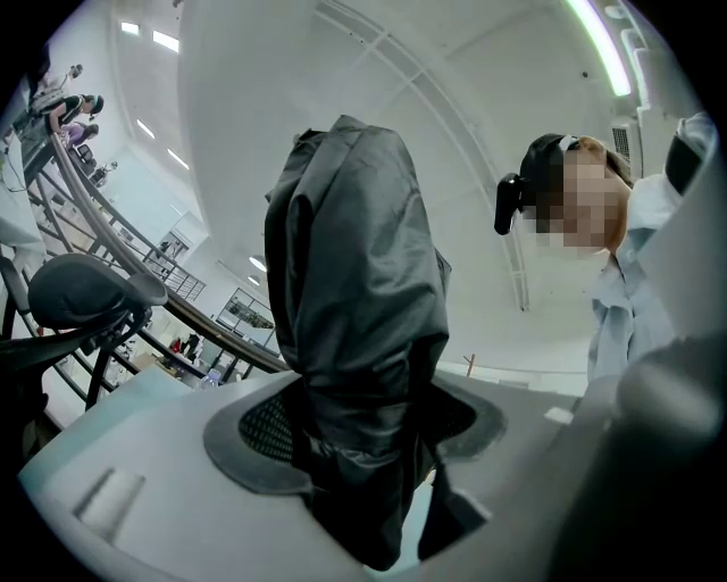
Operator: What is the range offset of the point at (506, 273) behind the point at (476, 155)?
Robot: roughly 1.03 metres
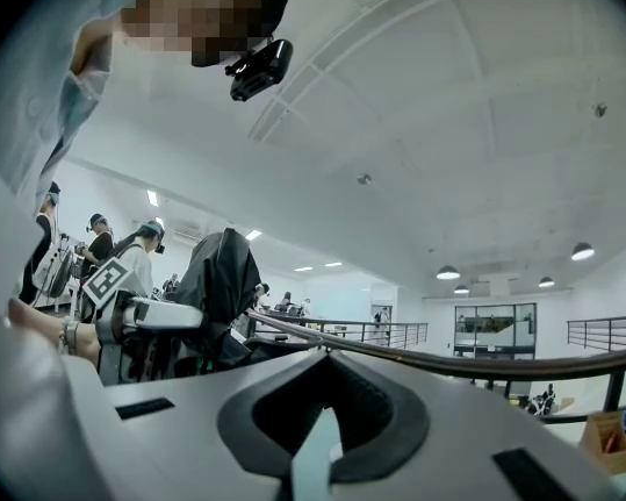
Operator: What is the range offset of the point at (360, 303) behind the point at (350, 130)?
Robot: roughly 2.98 metres
